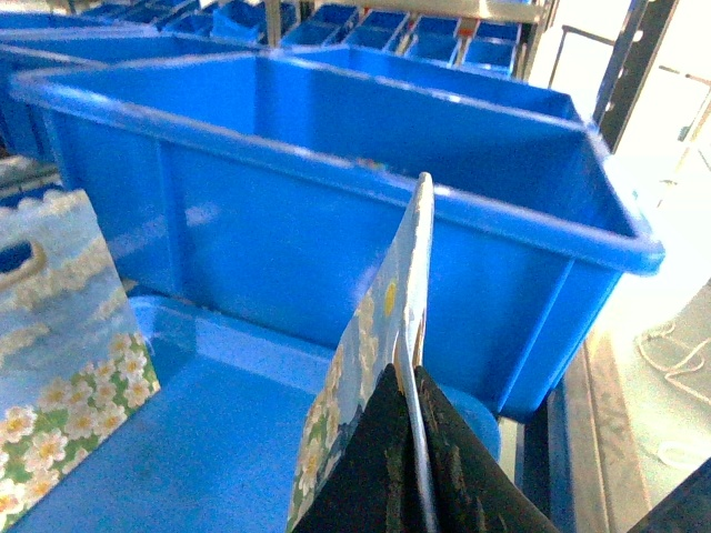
Does the surface at (83,341) lie beyond 0.2 metres of the camera? True or false? True
From the camera's point of view, is the surface at (570,449) more than 0.2 metres away? True or false? True
the depth at the surface at (27,297)? Answer in m. Number only. 0.240
